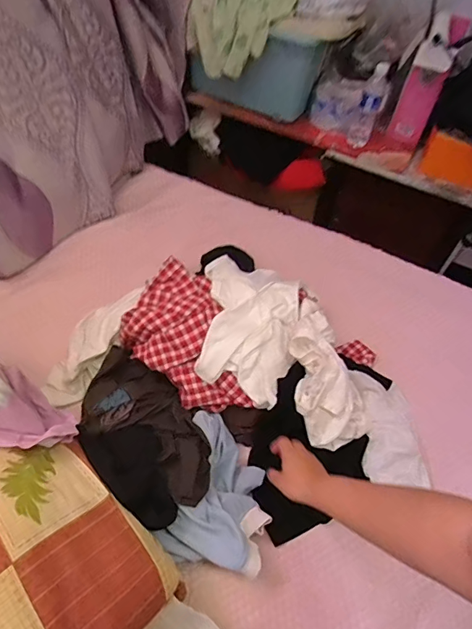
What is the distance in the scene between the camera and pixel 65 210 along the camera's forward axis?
108.6 cm

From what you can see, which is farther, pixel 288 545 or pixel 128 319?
pixel 128 319

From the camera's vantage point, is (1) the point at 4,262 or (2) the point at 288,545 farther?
(1) the point at 4,262

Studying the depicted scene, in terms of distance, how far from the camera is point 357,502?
470 mm

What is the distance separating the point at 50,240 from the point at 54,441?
23.61 inches

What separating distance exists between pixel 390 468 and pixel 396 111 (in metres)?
1.038

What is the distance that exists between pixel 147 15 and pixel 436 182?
94.7 cm

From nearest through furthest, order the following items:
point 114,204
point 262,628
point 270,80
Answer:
point 262,628 → point 114,204 → point 270,80

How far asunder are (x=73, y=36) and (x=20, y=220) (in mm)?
463

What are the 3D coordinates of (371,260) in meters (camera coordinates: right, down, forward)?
(0.355, -0.140, 1.172)

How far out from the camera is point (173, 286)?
85.3 cm

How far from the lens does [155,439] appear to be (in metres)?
0.727

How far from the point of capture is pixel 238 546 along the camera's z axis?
672mm

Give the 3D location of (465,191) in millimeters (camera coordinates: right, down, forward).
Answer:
(630, -337, 1245)

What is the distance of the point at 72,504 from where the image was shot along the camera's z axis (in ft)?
1.841

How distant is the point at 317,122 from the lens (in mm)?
1366

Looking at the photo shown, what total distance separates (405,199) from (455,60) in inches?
13.99

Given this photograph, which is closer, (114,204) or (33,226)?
(33,226)

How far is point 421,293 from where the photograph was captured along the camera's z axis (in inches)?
42.88

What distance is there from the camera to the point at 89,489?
596 mm

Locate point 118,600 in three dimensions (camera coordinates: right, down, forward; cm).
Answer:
(-15.0, 36.5, 53.4)

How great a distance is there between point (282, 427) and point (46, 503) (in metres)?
0.437

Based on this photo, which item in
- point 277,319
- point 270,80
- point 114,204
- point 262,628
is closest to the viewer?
point 262,628
